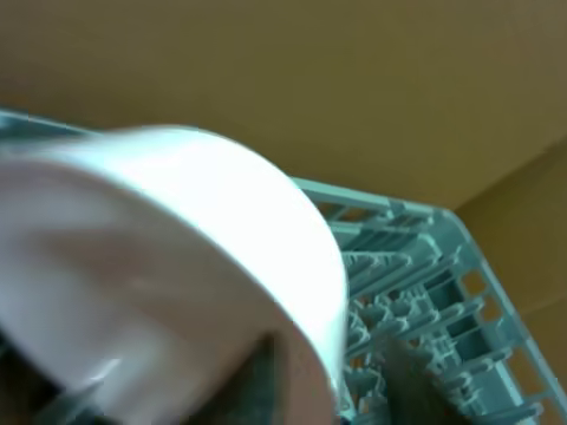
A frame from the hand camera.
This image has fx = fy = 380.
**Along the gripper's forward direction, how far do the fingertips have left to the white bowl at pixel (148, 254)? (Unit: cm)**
Still 4.2 cm.

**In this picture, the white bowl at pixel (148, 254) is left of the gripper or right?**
That's left.

